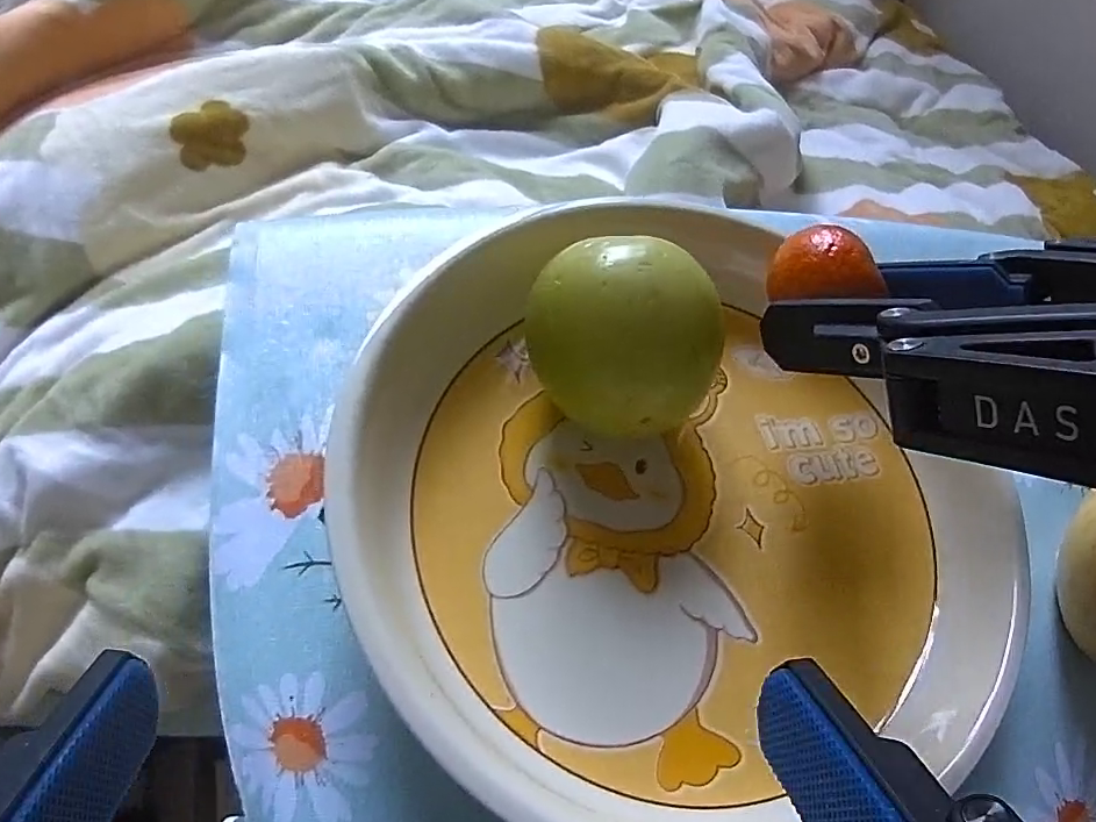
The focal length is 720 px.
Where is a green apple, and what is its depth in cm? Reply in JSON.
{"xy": [624, 317], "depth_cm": 17.3}
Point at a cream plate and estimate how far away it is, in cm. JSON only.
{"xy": [572, 612], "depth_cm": 18.0}
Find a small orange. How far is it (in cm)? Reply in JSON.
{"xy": [824, 259], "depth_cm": 17.2}
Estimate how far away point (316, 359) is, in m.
0.224
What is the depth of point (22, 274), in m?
0.456
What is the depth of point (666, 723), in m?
0.166
